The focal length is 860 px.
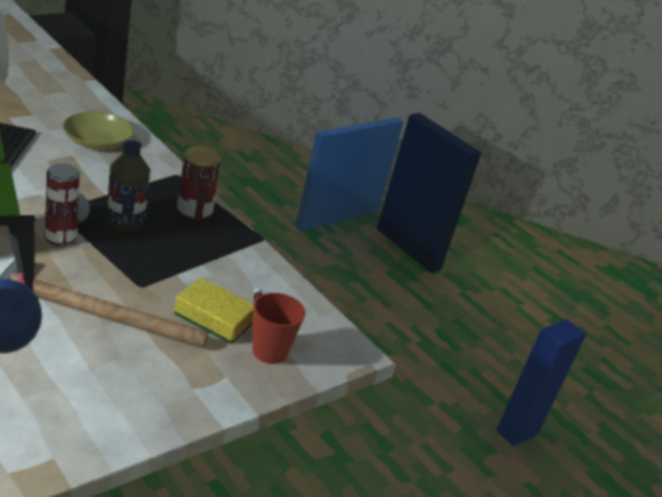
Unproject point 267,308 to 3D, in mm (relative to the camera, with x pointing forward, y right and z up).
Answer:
(1286, -95, -89)

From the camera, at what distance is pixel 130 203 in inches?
56.62

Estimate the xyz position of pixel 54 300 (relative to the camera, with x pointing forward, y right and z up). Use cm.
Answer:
(126.7, -41.6, -7.9)

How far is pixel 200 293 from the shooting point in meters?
1.319

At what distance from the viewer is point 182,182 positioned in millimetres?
1510

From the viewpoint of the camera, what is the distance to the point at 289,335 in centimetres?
124.0

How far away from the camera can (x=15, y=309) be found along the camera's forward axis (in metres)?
0.721

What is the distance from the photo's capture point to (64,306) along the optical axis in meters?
1.277

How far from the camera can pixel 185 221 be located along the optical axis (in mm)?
1535

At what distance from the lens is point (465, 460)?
2544 mm

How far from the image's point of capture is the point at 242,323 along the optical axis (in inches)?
50.89

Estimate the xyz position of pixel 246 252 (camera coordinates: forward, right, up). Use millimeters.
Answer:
(1496, -147, -8)
